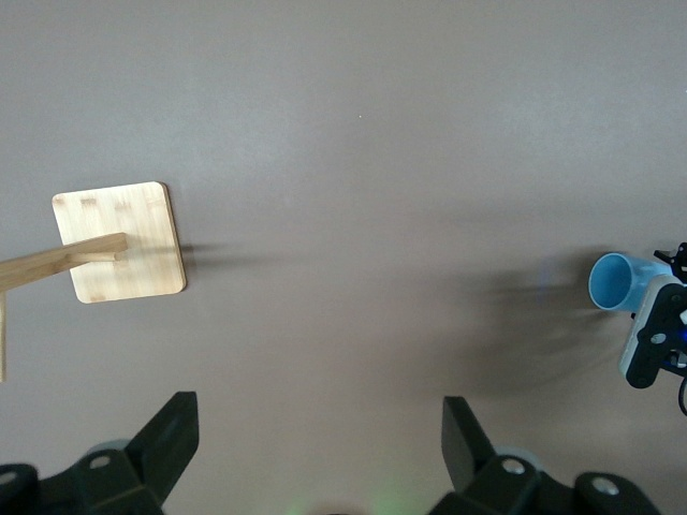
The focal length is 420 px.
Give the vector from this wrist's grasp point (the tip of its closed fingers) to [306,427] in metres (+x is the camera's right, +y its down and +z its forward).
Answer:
(-0.054, 0.202, 0.497)

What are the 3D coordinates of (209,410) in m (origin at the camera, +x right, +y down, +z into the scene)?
(-0.217, 0.235, 0.657)

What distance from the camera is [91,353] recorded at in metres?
0.639

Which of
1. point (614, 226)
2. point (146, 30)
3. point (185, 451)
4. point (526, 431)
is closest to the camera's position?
point (185, 451)

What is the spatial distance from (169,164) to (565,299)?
0.603 metres

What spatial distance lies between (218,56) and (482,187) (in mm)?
397

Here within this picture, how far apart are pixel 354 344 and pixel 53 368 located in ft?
1.554

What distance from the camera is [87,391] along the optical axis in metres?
0.653

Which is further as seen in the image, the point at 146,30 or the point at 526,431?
the point at 526,431

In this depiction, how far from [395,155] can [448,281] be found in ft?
0.645

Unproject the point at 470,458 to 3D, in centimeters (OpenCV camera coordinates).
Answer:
(3.5, 5.6, 11.8)

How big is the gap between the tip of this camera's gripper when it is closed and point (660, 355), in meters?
0.377

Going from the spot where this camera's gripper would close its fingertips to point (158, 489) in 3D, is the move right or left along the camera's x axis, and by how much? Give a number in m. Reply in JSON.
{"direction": "left", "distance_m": 0.046}

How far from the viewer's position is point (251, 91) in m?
0.555

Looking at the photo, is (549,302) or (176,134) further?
(549,302)

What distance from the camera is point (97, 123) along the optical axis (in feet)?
1.860

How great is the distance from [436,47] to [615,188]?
0.316m

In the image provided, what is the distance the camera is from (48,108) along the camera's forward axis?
56.3 centimetres

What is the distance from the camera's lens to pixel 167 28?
0.540 metres

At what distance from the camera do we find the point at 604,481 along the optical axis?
9.8 centimetres

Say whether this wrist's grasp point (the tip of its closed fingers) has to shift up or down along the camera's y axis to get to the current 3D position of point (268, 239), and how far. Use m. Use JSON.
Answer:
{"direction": "up", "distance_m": 0.094}

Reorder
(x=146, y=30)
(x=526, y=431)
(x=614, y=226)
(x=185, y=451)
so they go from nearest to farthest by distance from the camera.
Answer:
(x=185, y=451)
(x=146, y=30)
(x=614, y=226)
(x=526, y=431)

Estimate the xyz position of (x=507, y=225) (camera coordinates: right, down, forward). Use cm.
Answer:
(22.8, -5.2, 58.9)

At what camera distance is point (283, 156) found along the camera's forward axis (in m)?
0.572

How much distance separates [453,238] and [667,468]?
523 mm

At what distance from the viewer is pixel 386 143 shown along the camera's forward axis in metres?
0.567

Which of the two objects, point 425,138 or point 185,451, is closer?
point 185,451
